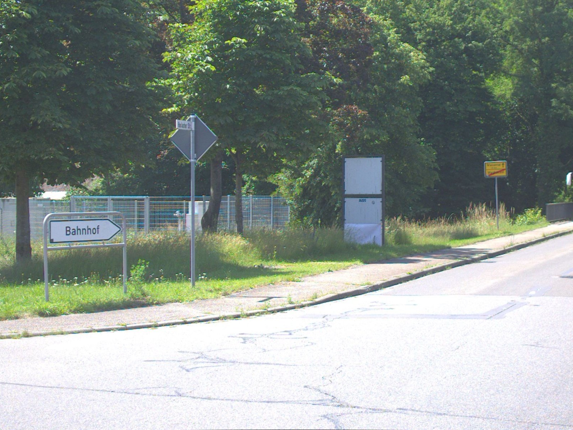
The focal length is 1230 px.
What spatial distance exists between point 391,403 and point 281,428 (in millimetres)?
1362

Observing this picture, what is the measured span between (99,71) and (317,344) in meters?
13.2

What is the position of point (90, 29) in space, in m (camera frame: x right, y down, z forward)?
(-3.83, -3.60, 23.99)

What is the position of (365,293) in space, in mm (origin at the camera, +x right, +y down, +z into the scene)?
(1319, 1301, 20578)

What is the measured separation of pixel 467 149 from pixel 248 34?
44971 mm

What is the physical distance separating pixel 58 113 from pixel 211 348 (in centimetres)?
1155

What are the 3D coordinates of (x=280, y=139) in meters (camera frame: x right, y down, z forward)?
(-0.15, -1.77, 28.96)

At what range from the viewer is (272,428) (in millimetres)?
8130

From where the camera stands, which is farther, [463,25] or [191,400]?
[463,25]

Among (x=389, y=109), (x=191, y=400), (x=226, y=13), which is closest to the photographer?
(x=191, y=400)

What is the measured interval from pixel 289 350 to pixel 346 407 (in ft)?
12.0

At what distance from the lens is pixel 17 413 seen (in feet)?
29.0

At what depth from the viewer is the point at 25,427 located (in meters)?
8.29

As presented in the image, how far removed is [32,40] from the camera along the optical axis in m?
23.2

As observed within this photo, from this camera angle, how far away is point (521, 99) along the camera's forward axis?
78268 millimetres

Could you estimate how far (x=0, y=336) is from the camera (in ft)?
46.3

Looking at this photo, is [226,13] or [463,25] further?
[463,25]

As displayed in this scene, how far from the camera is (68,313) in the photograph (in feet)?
55.0

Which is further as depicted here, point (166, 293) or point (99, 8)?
point (99, 8)

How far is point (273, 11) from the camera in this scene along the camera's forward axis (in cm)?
2985

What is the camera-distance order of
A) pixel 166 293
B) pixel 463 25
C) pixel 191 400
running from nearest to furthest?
pixel 191 400
pixel 166 293
pixel 463 25

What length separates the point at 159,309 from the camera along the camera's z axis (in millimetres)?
17401

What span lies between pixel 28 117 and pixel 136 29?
11.5 ft
